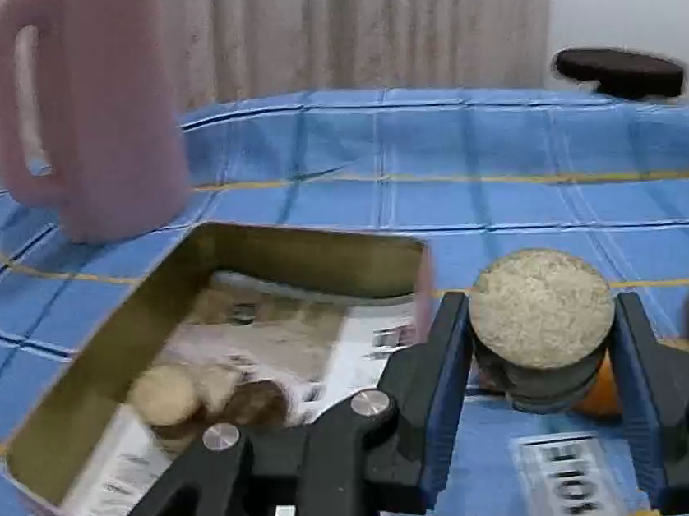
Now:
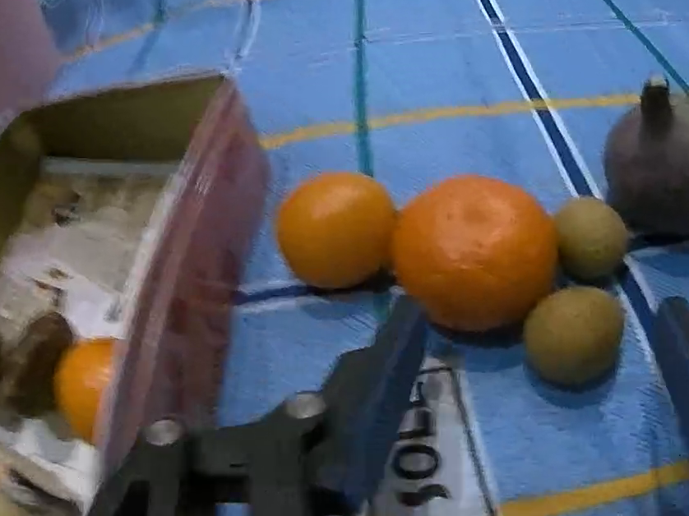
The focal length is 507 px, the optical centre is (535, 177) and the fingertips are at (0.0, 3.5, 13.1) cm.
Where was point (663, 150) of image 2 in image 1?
out of view
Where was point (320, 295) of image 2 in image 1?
[489, 395]
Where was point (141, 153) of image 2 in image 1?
[316, 284]
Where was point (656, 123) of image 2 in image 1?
out of view
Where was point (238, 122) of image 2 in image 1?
[435, 280]
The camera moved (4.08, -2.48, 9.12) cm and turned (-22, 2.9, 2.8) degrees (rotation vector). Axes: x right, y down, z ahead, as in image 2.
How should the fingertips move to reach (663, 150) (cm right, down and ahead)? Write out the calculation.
In image 1: out of view, so can't triangulate
Depth by eye ~ 15.4 cm
Right of the camera = (x - centre x) * depth / focal length = (663 - 535) * 15.4 / 507 = 3.9 cm
Down from the camera = (y - centre y) * depth / focal length = (150 - 177) * 15.4 / 507 = -0.8 cm
From the fingertips = (right, down, depth) - fingertips = (3.9, -0.8, 15.4) - (0.0, 3.5, 13.1) = (3.9, -4.3, 2.3) cm
Between the fingers? no
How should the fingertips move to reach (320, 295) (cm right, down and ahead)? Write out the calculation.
In image 1: (489, 395)
Lens distortion: too large to triangulate
Depth by eye ~ 14.9 cm
Right of the camera ~ -6.9 cm
Down from the camera ~ 3.8 cm
From the fingertips = (right, down, depth) - fingertips = (-6.9, 3.8, 14.9) - (0.0, 3.5, 13.1) = (-6.9, 0.3, 1.8) cm
Between the fingers? no
